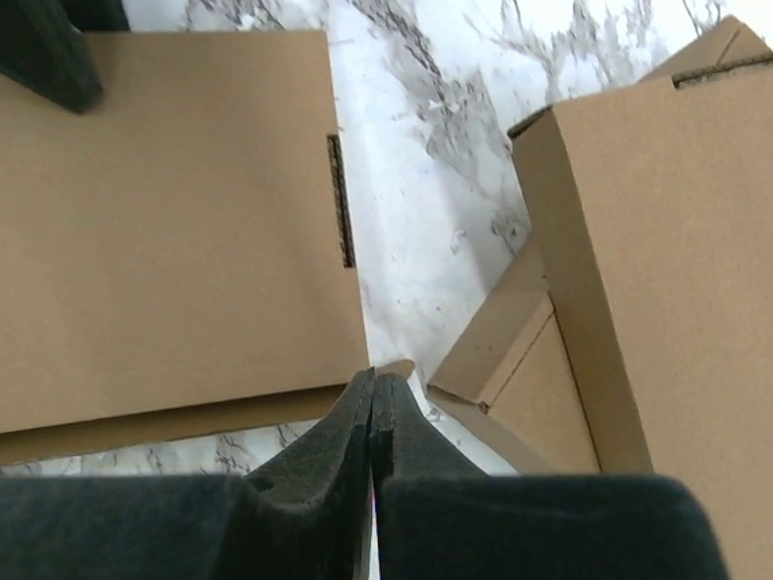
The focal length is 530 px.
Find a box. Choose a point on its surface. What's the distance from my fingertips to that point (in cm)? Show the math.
Where the fingertips would meet: pixel (377, 380), depth ≈ 14.9 cm
Box: pixel (161, 266), depth ≈ 17.9 cm
Forward = object depth − fingertip depth = 17.9 − 14.9 = 3.0 cm
Right of the fingertips ≈ -7.5 cm
Down from the fingertips ≈ -3.5 cm
Distance = √(forward² + right² + down²) = √(3.0² + (-7.5)² + (-3.5)²) = 8.8 cm
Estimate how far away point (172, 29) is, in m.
0.214
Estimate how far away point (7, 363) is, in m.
0.168
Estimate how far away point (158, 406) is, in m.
0.178
